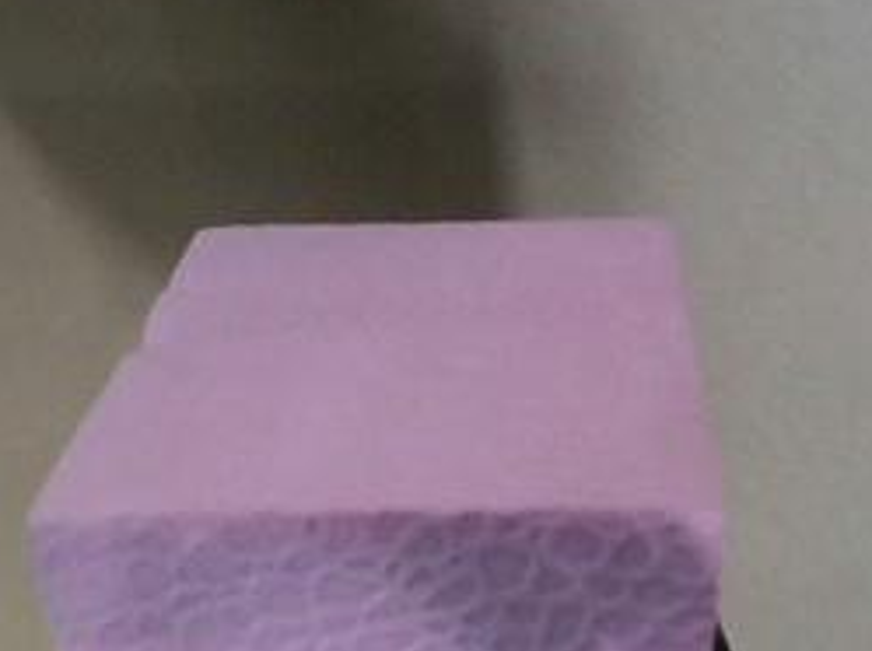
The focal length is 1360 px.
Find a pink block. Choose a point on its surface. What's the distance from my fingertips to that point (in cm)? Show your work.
Where the fingertips would meet: at (415, 617), depth: about 16.4 cm
Pink block: at (376, 537), depth: about 11.2 cm
Ahead = object depth - fingertip depth = 11.2 - 16.4 = -5.2 cm
Right of the fingertips: about 0.0 cm
Down from the fingertips: about -2.6 cm
Total distance = sqrt(ahead^2 + right^2 + down^2) = sqrt((-5.2)^2 + 0.0^2 + (-2.6)^2) = 5.8 cm
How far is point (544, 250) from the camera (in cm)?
16.0
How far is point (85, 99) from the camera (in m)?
0.229
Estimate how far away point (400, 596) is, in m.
0.114
